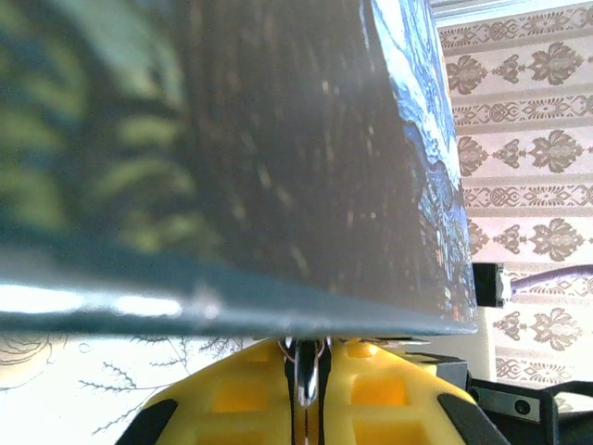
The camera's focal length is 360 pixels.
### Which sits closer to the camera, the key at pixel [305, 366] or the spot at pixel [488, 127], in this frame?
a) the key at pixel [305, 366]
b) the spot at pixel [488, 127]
a) the key at pixel [305, 366]

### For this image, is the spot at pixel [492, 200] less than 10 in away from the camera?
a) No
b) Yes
a) No

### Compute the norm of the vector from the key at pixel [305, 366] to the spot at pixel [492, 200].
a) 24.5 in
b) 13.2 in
a) 24.5 in

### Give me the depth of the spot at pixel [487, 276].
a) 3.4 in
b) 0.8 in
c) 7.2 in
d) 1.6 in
c) 7.2 in

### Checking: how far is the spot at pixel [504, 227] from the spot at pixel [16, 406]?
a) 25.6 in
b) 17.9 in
a) 25.6 in

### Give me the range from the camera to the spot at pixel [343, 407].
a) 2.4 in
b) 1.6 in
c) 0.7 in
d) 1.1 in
a) 2.4 in

